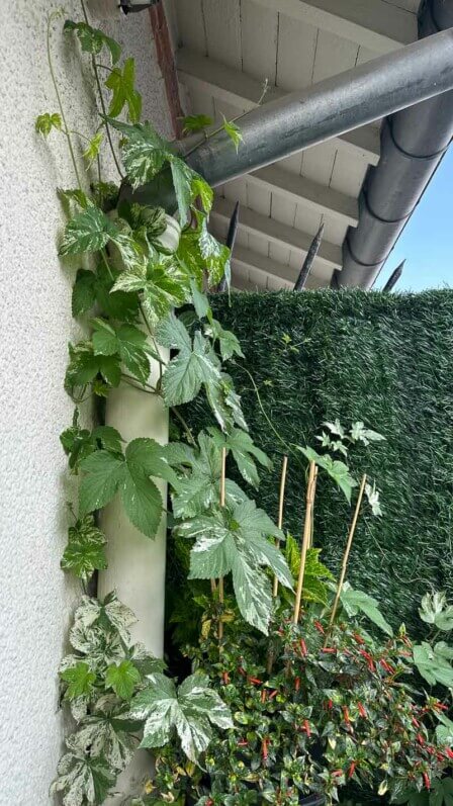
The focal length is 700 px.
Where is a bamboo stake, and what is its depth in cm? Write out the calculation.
Location: (220, 577)
Edge pixels: (220, 640), (222, 448)
Span in pixels = √((222 - 220)² + (640 - 448)²) = 192 px
Physical span ≈ 29.0 cm
Distance from the camera = focal length × physical span / span in pixels = 700 × 29.0 / 192 = 105.7 cm
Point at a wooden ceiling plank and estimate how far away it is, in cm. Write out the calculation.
Location: (251, 93)
Edge pixels: (176, 57), (378, 150)
Span in pixels = √((378 - 176)² + (150 - 57)²) = 222 px
Physical span ≈ 54.4 cm
Distance from the camera = focal length × physical span / span in pixels = 700 × 54.4 / 222 = 171.5 cm
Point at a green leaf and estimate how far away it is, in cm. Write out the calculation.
Location: (239, 555)
Edge pixels: (212, 514), (267, 628)
Span in pixels = √((267 - 212)² + (628 - 514)²) = 127 px
Physical span ≈ 17.1 cm
Distance from the camera = focal length × physical span / span in pixels = 700 × 17.1 / 127 = 94.3 cm
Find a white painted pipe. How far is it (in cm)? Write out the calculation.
Location: (139, 553)
Edge pixels: (134, 792), (163, 351)
Span in pixels = √((163 - 134)² + (792 - 351)²) = 442 px
Physical span ≈ 63.6 cm
Distance from the camera = focal length × physical span / span in pixels = 700 × 63.6 / 442 = 100.7 cm
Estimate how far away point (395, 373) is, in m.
1.374
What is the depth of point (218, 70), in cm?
171.5
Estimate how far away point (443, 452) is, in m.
1.346
